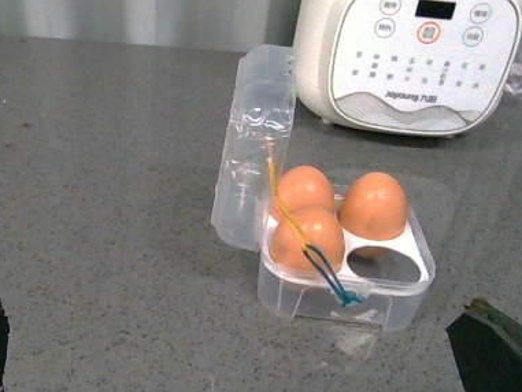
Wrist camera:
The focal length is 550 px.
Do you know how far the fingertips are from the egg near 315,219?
That's about 22.1 cm.

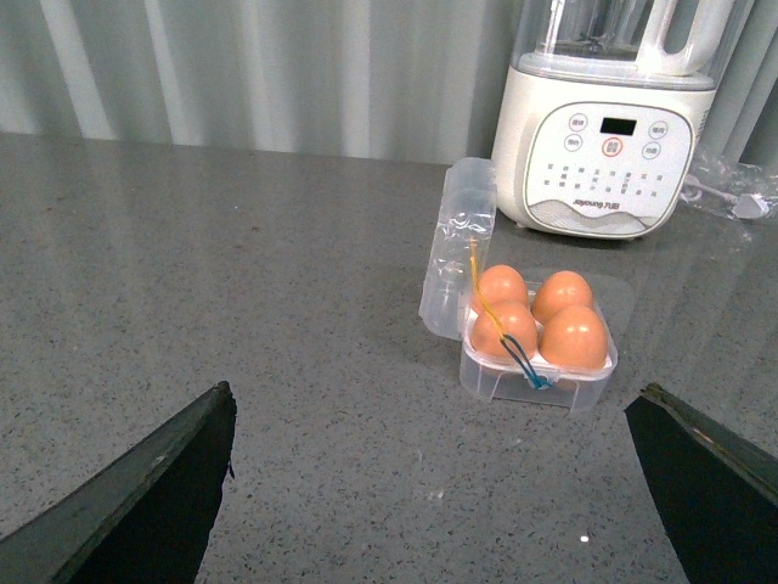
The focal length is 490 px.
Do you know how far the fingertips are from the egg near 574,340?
That's about 23.1 cm.

